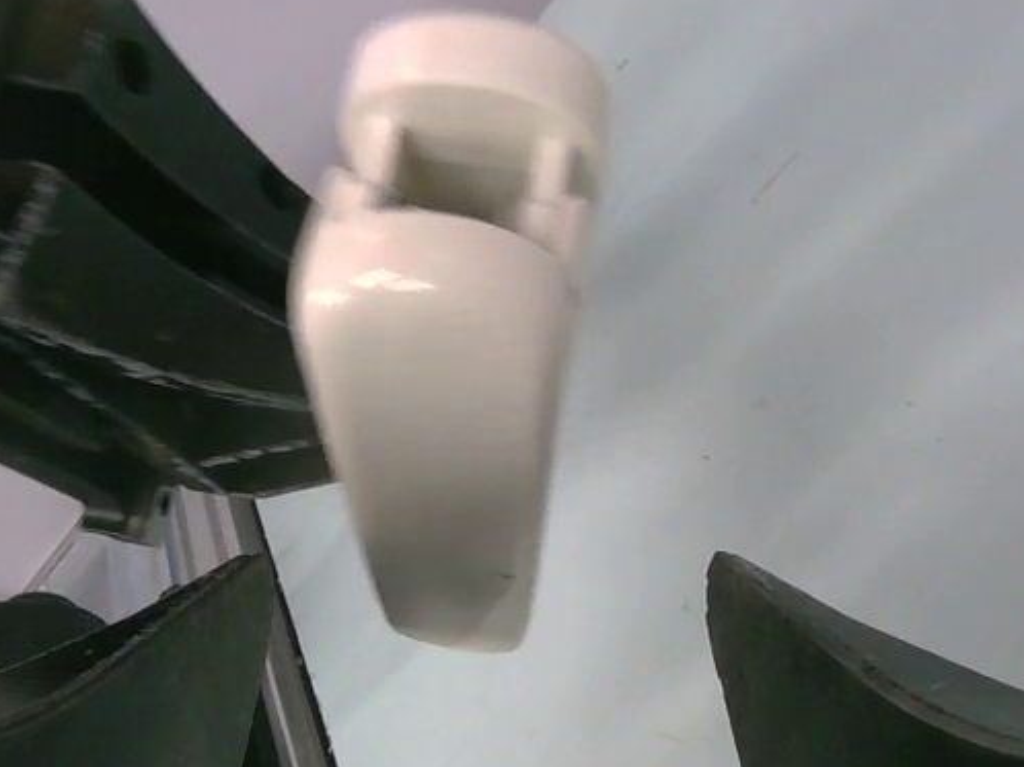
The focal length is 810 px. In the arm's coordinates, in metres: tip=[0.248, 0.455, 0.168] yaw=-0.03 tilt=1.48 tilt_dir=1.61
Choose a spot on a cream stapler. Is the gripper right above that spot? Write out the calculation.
Cream stapler: pixel (443, 397)
Spot straight below the gripper: (791, 735)
Offset right in the image ~ 0.041 m (measured parallel to the ground, though from here the point appears left of the landing spot)
Offset up in the image ~ -0.015 m (measured parallel to the ground, though from here the point appears above the landing spot)
Image right, in the arm's axes = (cos(yaw), sin(yaw)) = (cos(-0.03), sin(-0.03)) = (1.000, -0.030)
Image up, in the arm's axes = (-sin(yaw), cos(yaw)) = (0.030, 1.000)
Move = offset right * image right + offset up * image up = 0.041 * (1.000, -0.030) + (-0.015) * (0.030, 1.000) = (0.041, -0.016) m
Goal = tip + move = (0.248, 0.455) + (0.041, -0.016) = (0.289, 0.439) m
Length of the move = sqrt(0.041**2 + (-0.016)**2) = 0.044 m
Lined up (within 0.02 m)? 0.044 >= 0.02, so no
